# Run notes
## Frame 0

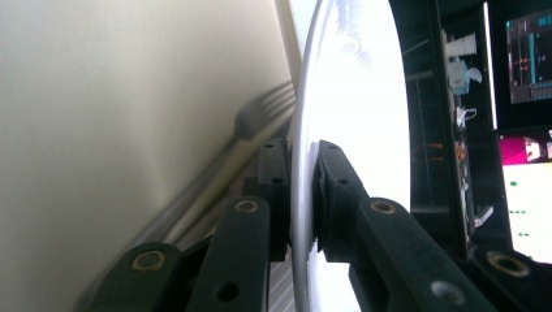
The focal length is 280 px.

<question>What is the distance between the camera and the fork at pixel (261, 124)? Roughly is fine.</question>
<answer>9 inches.</answer>
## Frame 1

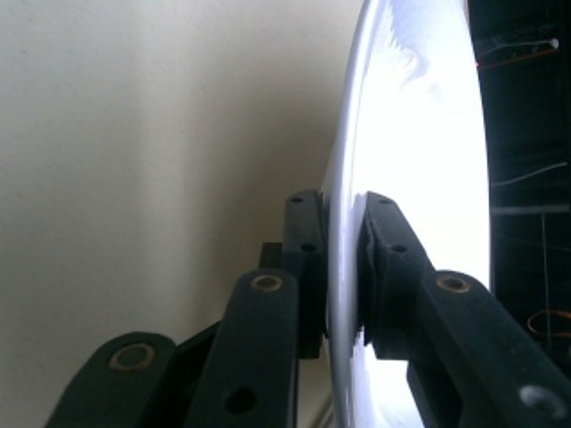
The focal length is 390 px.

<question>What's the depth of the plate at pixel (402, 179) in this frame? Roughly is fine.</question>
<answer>7 inches.</answer>
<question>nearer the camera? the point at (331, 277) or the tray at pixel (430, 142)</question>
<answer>The point at (331, 277).</answer>
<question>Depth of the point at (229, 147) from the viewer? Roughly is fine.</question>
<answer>6 inches.</answer>
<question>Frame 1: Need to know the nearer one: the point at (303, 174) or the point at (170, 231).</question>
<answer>The point at (170, 231).</answer>
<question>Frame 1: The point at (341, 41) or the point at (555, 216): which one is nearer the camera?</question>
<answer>The point at (341, 41).</answer>
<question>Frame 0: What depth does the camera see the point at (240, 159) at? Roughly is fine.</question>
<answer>8 inches.</answer>
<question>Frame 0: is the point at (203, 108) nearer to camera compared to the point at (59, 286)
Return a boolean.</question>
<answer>False</answer>
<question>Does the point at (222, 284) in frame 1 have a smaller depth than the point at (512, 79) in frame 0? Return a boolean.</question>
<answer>True</answer>
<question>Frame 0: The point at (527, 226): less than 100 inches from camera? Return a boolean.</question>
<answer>True</answer>
